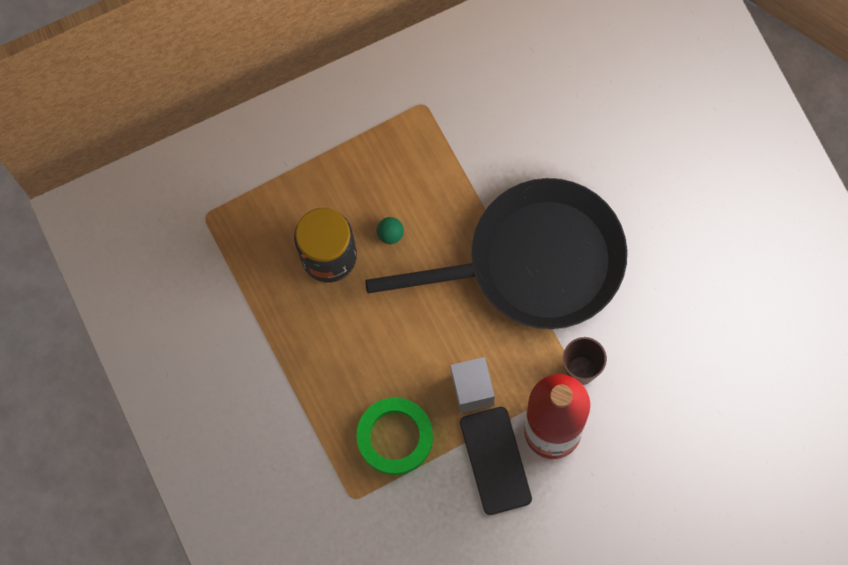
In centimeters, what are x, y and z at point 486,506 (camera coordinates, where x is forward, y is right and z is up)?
(302.6, 9.4, -33.8)

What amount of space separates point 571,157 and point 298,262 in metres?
0.461

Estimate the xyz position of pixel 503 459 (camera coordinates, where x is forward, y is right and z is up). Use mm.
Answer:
(3042, 121, -269)

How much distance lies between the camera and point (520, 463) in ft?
9.973

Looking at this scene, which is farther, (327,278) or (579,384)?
(327,278)

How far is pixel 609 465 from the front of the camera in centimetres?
304.5

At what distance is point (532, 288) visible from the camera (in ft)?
10.192

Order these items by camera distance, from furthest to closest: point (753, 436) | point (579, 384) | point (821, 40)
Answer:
1. point (821, 40)
2. point (753, 436)
3. point (579, 384)

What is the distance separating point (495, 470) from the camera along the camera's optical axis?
303.8cm

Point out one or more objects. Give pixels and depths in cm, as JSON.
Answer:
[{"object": "jar", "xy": [325, 244], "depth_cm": 299.1}, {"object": "phone", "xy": [495, 461], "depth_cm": 304.2}]

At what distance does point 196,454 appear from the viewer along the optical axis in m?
3.064

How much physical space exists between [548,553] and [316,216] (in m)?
0.616

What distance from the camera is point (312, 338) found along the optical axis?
310.1 cm

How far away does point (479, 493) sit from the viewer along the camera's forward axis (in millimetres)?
3033

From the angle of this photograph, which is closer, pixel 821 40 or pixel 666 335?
pixel 666 335

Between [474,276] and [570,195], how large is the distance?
200 millimetres

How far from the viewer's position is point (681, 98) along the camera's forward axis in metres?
3.177

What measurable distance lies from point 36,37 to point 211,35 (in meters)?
0.334
